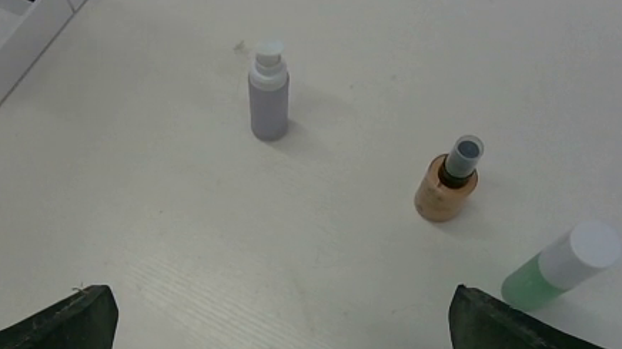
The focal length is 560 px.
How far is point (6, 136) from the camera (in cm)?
48.4
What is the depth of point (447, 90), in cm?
49.4
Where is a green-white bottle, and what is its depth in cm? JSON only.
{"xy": [562, 265], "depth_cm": 33.8}
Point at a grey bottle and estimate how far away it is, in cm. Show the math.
Pixel: (268, 93)
Opposite edges: (248, 92), (288, 92)
Span in the image = 288 − 248 = 40 px
Physical span ≈ 3.0 cm
Depth = focal length × physical span / span in the image = 560 × 3.0 / 40 = 42.0 cm
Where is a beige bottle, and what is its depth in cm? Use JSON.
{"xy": [448, 181], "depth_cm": 39.9}
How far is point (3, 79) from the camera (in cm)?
48.4
